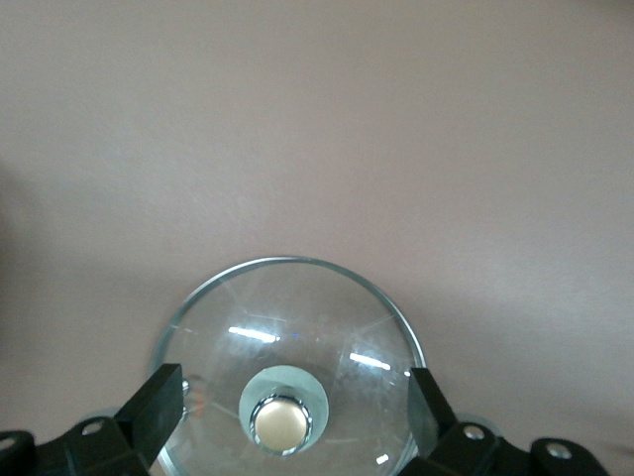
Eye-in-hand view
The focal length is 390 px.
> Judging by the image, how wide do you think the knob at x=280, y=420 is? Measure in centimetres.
4.2
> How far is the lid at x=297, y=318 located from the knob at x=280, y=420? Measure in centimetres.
8.7
